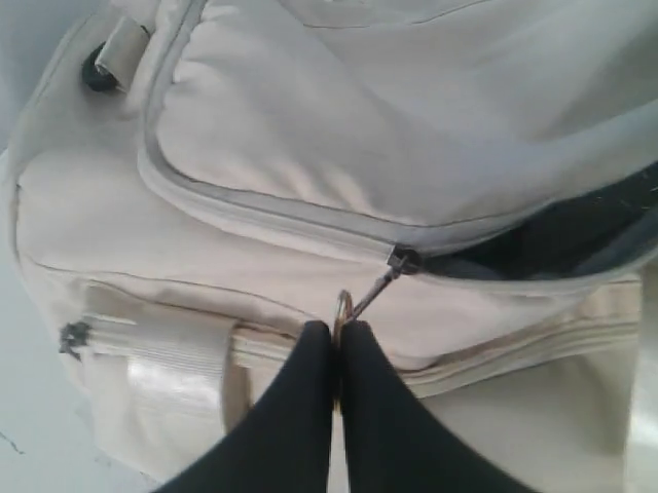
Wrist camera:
Operator: Is the surface at (270, 396) farther from the camera than the surface at (66, 416)?
Robot: No.
Operator: Taking depth into account, what's the distance between the surface at (370, 343) and the surface at (46, 393)?
Robot: 36.4 cm.
Operator: Tell me the distance from the viewpoint to the surface at (311, 414).
Robot: 8.0 cm.
Operator: How far apart are the surface at (92, 463) and the surface at (311, 414) in real space, point to point?
Robot: 33.4 cm.
Operator: Check the photo: how much farther is the surface at (46, 393) than the surface at (370, 343)?
Robot: 27.4 cm.
Operator: What's the depth to the surface at (92, 463)?
Robot: 34.4 cm.
Operator: Distance, the surface at (375, 373) to the surface at (66, 416)?
Robot: 35.5 cm.
Operator: depth from camera for the surface at (375, 373)
Robot: 9.0 cm.
